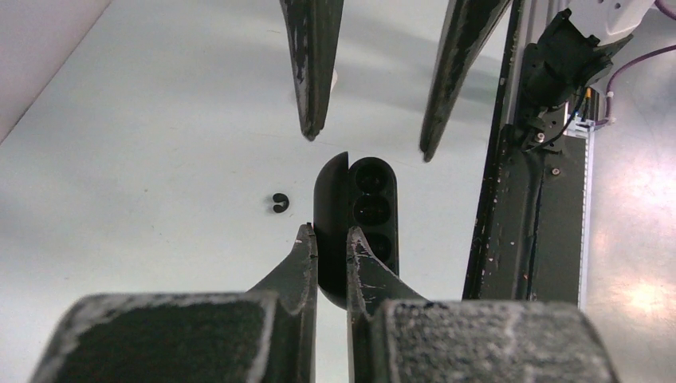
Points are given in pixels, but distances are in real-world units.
Distance, the point at 477,234 to the point at 296,306? Roughly is fine. Don't use digits.
Answer: four hundred thirty-eight millimetres
Need depth of the charging case located at 371,199 from the camera. Roughly is fine. Don't use digits.
Answer: one hundred sixty millimetres
Which is nearer to us in this shot, the point at 296,306 or the point at 7,128?
Answer: the point at 296,306
